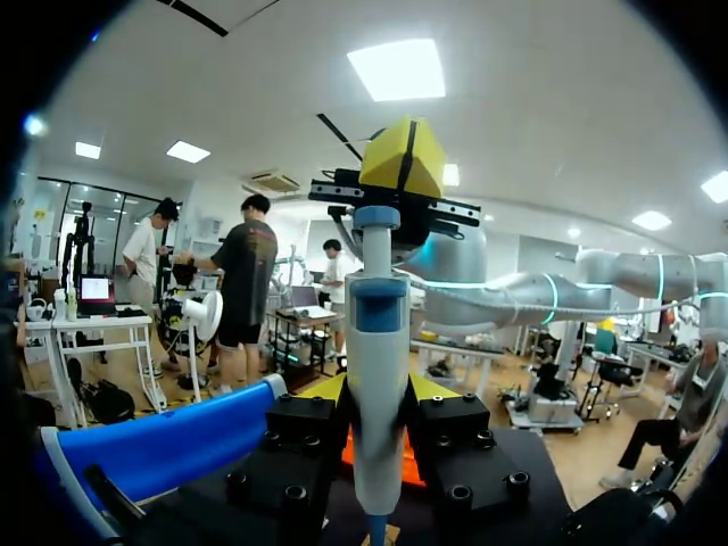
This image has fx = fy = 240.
The white-and-blue plastic pipette at 378,330 is at a depth of 0.09 m.
The scene depth at the spot at 309,374 is 2.45 m.
The real-world distance between the spot at 226,291 and the white-and-blue plastic pipette at 378,330 is approximately 1.66 m.
